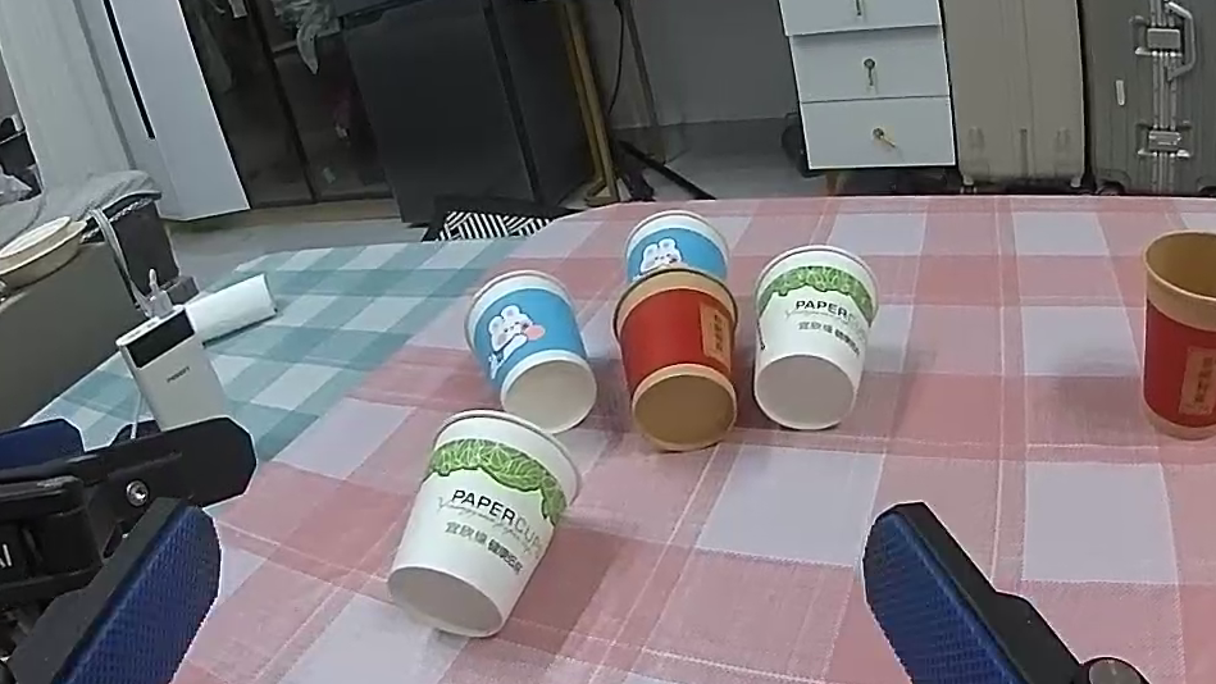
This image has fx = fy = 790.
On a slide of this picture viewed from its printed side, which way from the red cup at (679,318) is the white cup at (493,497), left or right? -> left
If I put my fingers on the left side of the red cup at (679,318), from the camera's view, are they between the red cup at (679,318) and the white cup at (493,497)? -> yes
